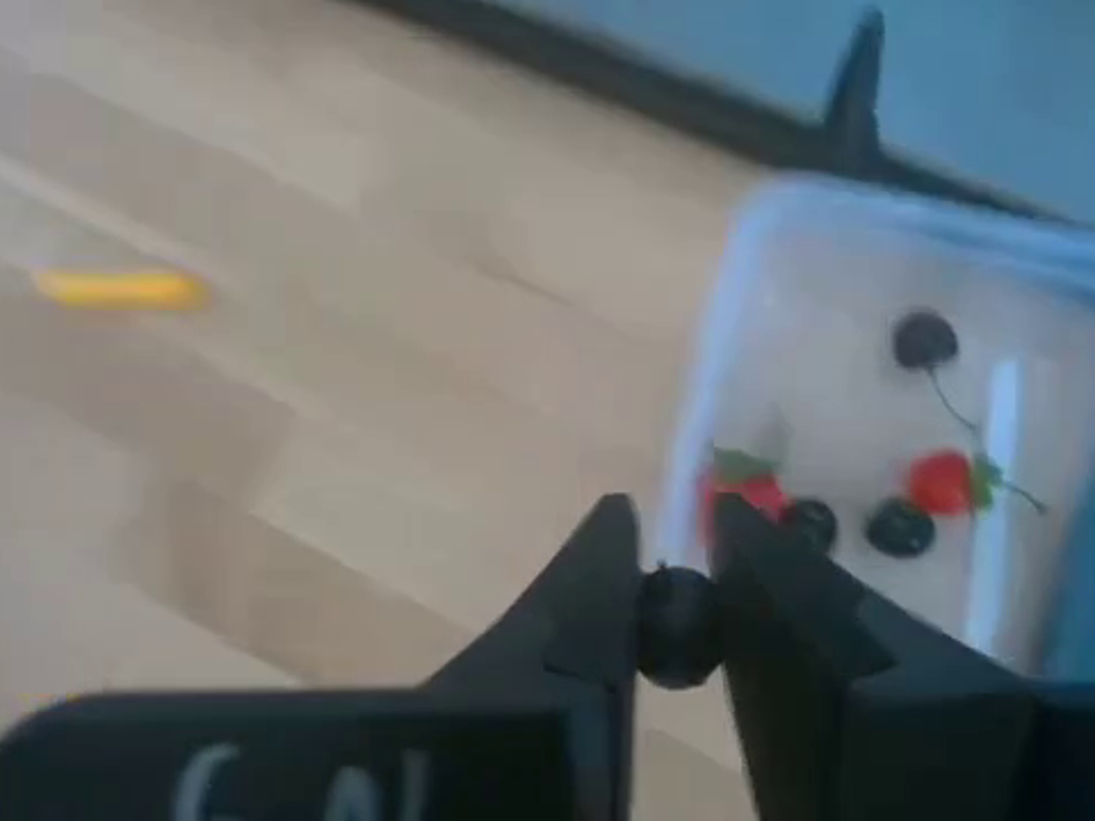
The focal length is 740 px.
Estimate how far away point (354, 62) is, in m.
0.364
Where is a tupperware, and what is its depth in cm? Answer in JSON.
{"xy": [1061, 584], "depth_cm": 29.5}
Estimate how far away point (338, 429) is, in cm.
31.9
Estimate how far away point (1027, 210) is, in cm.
33.1
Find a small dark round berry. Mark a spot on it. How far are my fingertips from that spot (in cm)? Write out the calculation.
Where the fingertips would meet: pixel (682, 529), depth ≈ 10.9 cm
Small dark round berry: pixel (899, 525), depth ≈ 29.5 cm
Ahead = object depth − fingertip depth = 29.5 − 10.9 = 18.6 cm
Right of the fingertips ≈ 10.6 cm
Down from the fingertips ≈ 3.0 cm
Total distance = √(ahead² + right² + down²) = √(18.6² + 10.6² + 3.0²) = 21.6 cm
